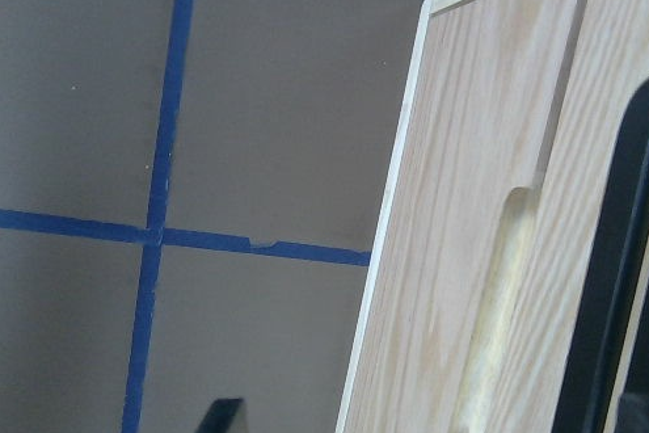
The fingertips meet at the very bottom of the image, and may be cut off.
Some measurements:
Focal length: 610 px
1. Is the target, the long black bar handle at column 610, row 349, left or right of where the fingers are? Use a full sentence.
For alignment with the long black bar handle at column 610, row 349, the direction of travel is right.
